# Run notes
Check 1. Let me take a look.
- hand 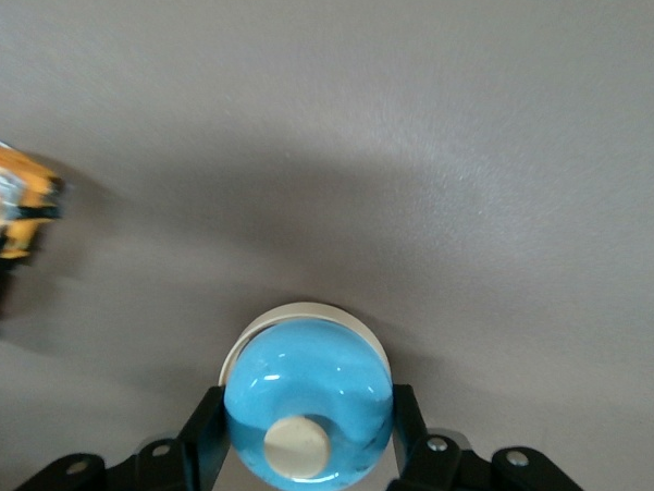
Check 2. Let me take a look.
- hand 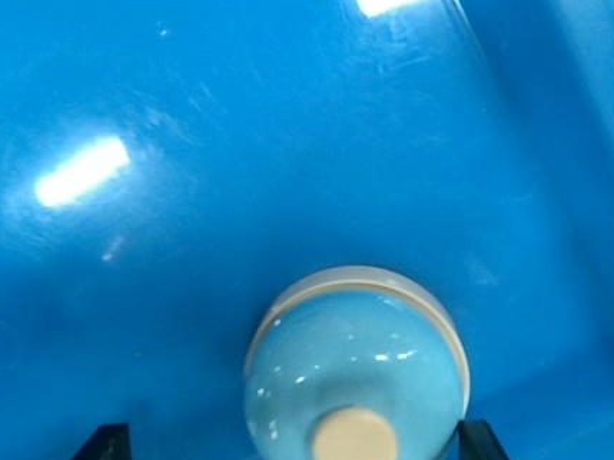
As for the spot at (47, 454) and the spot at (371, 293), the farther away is the spot at (47, 454).
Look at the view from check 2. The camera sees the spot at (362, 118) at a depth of 15cm.
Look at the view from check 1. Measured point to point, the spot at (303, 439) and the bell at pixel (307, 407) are 1cm apart.
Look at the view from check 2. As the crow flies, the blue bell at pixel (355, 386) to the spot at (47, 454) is 11cm.
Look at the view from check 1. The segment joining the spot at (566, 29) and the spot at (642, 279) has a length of 10cm.
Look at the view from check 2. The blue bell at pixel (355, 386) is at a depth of 13cm.
